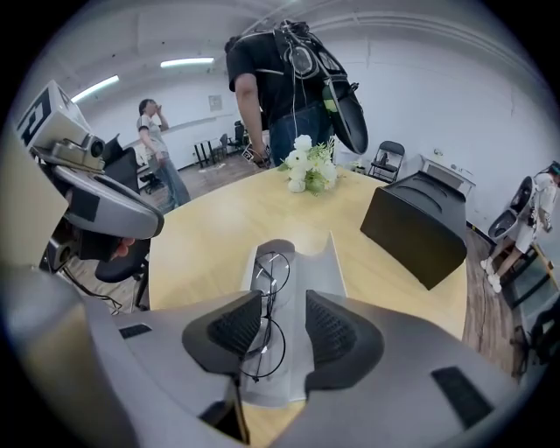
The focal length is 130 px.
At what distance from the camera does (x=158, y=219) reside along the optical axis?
89 millimetres

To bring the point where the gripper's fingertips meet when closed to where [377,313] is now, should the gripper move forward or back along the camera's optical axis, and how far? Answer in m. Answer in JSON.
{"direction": "back", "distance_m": 0.047}

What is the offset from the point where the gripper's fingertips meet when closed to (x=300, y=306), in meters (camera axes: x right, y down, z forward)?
(0.026, 0.035, 0.027)

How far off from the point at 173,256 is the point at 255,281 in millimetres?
170

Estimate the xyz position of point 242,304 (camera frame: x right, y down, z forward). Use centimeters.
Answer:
(-2.8, 5.4, 8.2)

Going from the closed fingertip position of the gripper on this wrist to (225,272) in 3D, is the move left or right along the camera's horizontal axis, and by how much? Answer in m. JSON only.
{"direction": "left", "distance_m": 0.074}

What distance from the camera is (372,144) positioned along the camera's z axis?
2214 mm

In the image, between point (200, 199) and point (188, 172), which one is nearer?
point (200, 199)

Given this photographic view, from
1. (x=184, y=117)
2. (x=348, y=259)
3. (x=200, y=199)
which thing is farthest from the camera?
(x=184, y=117)

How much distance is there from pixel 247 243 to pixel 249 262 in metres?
0.044

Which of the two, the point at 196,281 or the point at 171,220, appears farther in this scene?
the point at 171,220

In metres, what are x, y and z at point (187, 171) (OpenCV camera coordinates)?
(-3.130, -1.801, 3.647)

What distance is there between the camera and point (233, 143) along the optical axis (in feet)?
13.635

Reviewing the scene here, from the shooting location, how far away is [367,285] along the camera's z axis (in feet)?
0.470

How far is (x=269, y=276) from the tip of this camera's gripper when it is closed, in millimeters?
60

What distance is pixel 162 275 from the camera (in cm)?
17.0

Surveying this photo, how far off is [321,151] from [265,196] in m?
0.171

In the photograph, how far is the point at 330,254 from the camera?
0.604 feet

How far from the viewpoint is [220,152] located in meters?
3.870

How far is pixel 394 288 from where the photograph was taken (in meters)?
0.134

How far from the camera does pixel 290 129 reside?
63.3 centimetres

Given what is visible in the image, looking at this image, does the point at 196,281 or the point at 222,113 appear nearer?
the point at 196,281

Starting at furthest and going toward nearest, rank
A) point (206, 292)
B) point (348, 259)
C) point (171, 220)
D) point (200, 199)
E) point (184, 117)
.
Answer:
point (184, 117) > point (200, 199) > point (171, 220) > point (348, 259) > point (206, 292)

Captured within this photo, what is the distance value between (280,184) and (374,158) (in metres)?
2.814

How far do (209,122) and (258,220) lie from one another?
5.602 m

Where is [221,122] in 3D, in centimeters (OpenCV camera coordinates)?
(-225.0, -381.7, 391.1)

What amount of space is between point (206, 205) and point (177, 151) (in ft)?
16.720
